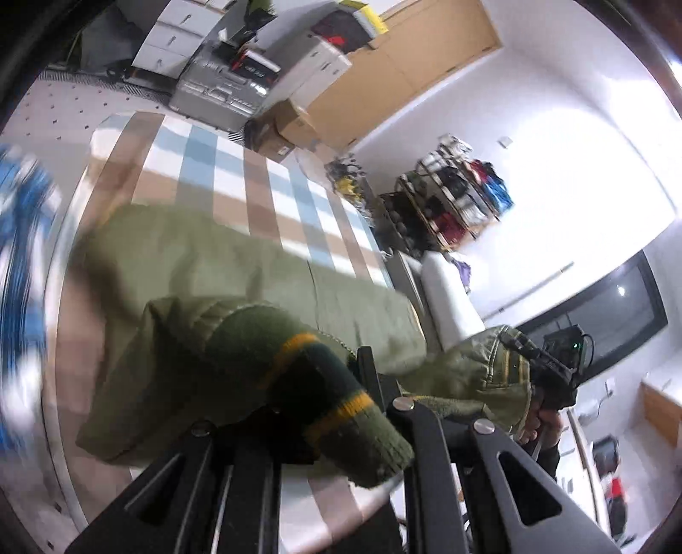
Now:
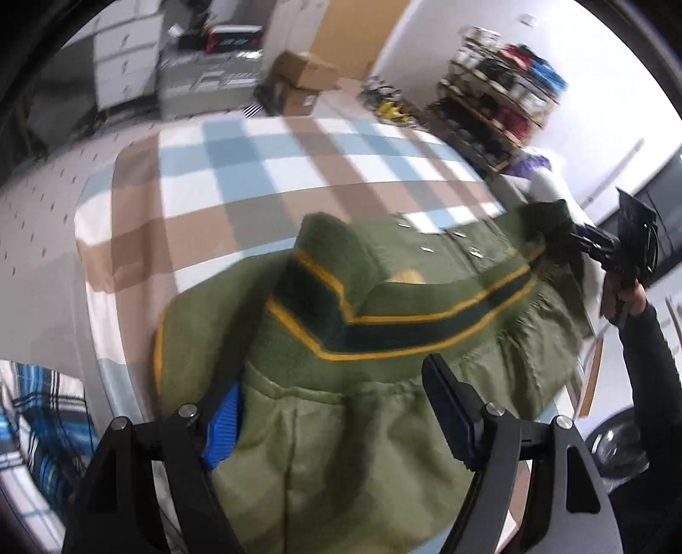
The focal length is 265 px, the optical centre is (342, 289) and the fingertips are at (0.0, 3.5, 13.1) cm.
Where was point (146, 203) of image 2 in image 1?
[137, 153]
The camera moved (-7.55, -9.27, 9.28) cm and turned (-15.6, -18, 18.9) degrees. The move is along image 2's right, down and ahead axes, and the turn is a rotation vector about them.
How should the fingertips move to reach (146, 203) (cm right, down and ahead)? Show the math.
Same point in image 1: (137, 153)
Lens distortion: significant, but it mostly cancels in the depth
Corrected for the turn = (137, 153) rotated by (15.6, 18, -18.9) degrees = (188, 149)
Disparity in y = 149 - 203 = -54 px
Pixels from centre = 149 - 289 = -140 px
Depth = (focal length × move down - pixels from centre × move ahead) / disparity = (265 × (-9.27) - (-140) × 9.28) / (-54) = (-2456.55 - (-1299.2)) / (-54) = -1157.35 / (-54) = 21.4 cm
Right of the camera ≈ -20.9 cm
Down from the camera ≈ -9.2 cm
Offset = (right, down, depth) - fingertips = (-20.9, -9.2, 21.4) - (0.0, 3.5, 13.1) = (-20.9, -12.7, 8.3) cm
Between the fingers? no
